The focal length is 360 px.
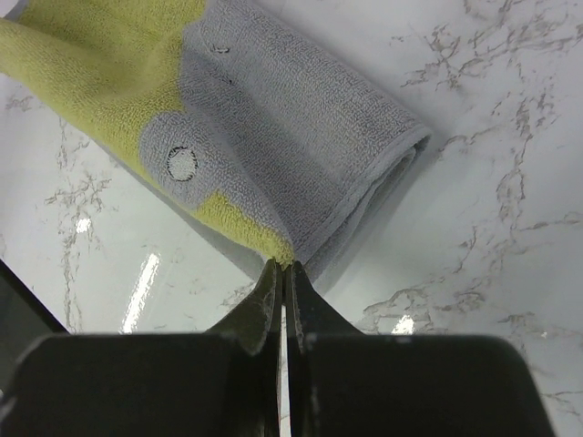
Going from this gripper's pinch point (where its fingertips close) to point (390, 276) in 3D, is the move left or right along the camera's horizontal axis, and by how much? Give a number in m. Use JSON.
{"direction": "right", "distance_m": 0.054}

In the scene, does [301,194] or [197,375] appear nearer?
[197,375]

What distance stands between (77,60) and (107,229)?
13.1 centimetres

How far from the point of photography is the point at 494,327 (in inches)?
6.62

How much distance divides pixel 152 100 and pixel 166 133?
21mm

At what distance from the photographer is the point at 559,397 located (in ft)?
0.527

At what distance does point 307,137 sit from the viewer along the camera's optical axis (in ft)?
0.573

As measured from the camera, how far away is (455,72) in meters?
0.161

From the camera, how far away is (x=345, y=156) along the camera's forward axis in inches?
6.59

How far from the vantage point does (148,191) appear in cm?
25.0

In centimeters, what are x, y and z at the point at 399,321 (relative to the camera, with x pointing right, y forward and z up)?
(5.8, 18.7, -5.4)

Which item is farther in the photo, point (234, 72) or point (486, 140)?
point (234, 72)

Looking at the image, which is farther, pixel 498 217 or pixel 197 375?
pixel 498 217

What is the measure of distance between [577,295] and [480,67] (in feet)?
0.355

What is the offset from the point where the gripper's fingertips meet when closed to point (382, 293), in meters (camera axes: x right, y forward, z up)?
(0.051, 0.040, -0.019)

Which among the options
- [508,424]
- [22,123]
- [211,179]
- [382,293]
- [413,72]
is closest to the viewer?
[508,424]

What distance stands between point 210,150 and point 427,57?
0.359 ft

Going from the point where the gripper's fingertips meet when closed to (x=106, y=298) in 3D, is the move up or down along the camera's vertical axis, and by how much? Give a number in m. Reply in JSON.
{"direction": "down", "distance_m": 0.043}

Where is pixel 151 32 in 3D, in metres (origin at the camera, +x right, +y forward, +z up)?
(-0.080, 0.203, 0.108)

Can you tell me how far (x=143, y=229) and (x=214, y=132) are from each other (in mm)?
129

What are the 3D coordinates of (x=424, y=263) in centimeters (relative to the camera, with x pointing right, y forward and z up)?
(6.7, 17.8, -2.2)

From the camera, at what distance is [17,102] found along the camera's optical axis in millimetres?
301

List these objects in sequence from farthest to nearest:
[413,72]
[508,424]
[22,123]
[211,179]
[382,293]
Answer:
[22,123] > [382,293] > [413,72] > [211,179] > [508,424]

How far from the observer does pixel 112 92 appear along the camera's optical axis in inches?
6.91

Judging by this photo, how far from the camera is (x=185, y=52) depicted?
0.620 feet

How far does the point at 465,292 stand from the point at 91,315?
0.930 ft

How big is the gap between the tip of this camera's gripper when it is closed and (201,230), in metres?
0.098
